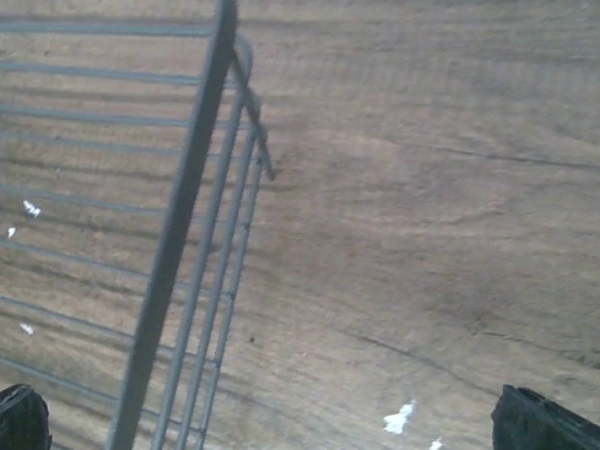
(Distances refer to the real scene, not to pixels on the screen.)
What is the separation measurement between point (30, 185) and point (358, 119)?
19.8 centimetres

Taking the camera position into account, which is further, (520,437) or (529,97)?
(529,97)

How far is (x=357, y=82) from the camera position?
9.07 inches

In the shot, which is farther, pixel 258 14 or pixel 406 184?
pixel 258 14

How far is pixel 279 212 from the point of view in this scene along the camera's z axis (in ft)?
0.76

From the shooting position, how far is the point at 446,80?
0.719ft

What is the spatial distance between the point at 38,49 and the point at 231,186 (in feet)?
0.55

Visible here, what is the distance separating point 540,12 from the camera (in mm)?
213

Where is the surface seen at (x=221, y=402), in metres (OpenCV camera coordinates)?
(-0.037, 0.085, 0.223)

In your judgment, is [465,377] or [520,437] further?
[465,377]

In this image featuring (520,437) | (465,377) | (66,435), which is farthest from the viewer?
(66,435)

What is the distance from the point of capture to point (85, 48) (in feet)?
0.92

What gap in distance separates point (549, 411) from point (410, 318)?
12.7 cm

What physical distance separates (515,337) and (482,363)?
0.02 meters

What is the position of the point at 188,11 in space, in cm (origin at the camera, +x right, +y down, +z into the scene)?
(-6.2, -11.8, 26.4)

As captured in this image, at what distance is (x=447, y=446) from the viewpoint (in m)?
0.20

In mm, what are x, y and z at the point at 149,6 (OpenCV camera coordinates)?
(-87, -126, 272)

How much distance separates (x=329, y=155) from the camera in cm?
22.9

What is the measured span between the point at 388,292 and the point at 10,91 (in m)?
0.26

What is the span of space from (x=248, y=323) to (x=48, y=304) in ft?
0.41

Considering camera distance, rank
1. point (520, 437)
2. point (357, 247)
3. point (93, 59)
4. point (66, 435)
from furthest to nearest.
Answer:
point (93, 59) → point (66, 435) → point (357, 247) → point (520, 437)

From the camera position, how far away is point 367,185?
0.22 metres

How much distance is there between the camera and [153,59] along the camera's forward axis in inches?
10.46
